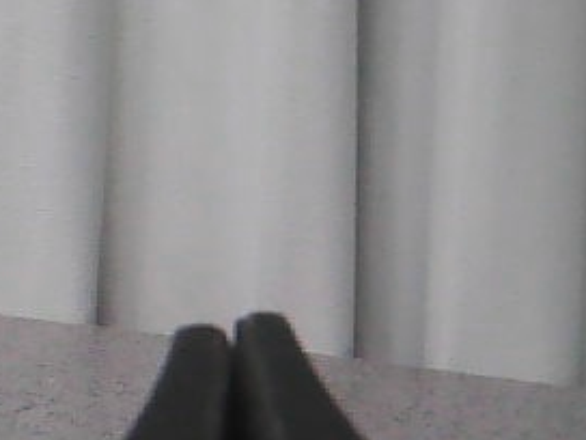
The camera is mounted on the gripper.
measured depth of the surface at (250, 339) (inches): 4.3
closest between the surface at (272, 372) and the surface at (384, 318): surface at (272, 372)
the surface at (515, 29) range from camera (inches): 24.4
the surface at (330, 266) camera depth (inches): 25.9
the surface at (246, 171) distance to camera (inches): 26.1
